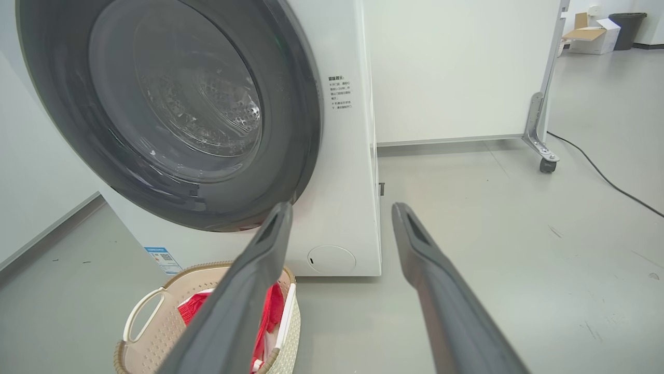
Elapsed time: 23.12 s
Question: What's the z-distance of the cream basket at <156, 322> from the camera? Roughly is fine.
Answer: 50 cm

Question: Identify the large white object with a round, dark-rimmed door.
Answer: It is a front-loading washing machine.

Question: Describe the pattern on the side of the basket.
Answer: Rows of small holes

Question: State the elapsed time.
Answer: 23.12 s

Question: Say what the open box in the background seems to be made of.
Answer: It seems to be made of cardboard.

